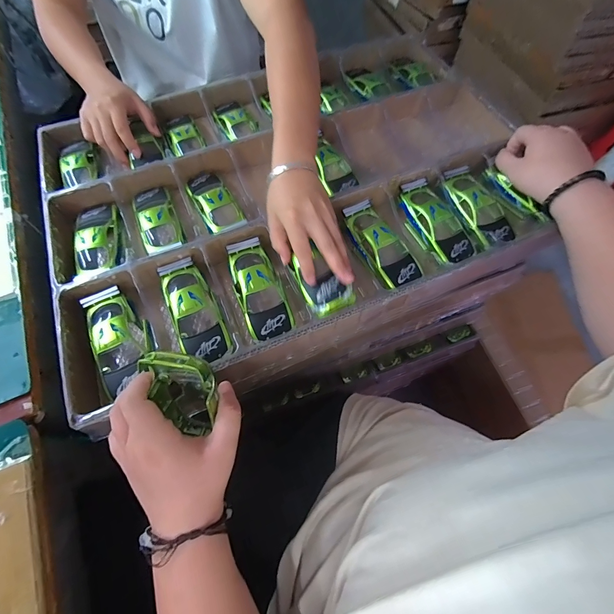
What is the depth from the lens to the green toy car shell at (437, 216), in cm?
43.3
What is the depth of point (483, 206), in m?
0.424
